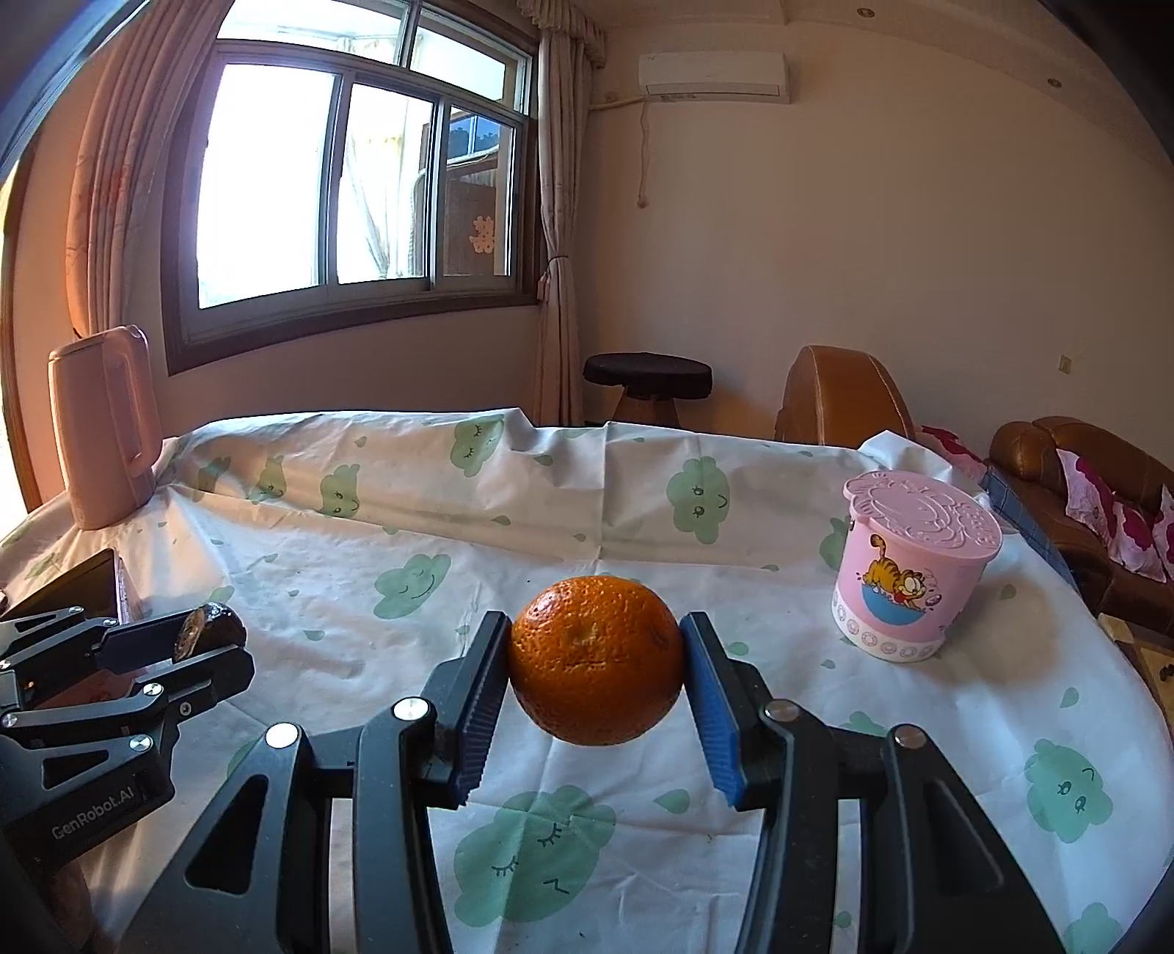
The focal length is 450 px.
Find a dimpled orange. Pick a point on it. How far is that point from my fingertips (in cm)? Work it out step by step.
Where the fingertips would meet: pixel (596, 629), depth ≈ 12.9 cm
Dimpled orange: pixel (596, 659), depth ≈ 9.7 cm
Forward = object depth - fingertip depth = 9.7 - 12.9 = -3.2 cm
Right of the fingertips ≈ 0.0 cm
Down from the fingertips ≈ -0.2 cm
Distance = sqrt(forward^2 + right^2 + down^2) = sqrt((-3.2)^2 + 0.0^2 + (-0.2)^2) = 3.2 cm
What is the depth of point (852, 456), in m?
0.333
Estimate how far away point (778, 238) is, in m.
1.814
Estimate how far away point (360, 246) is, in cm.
129.2
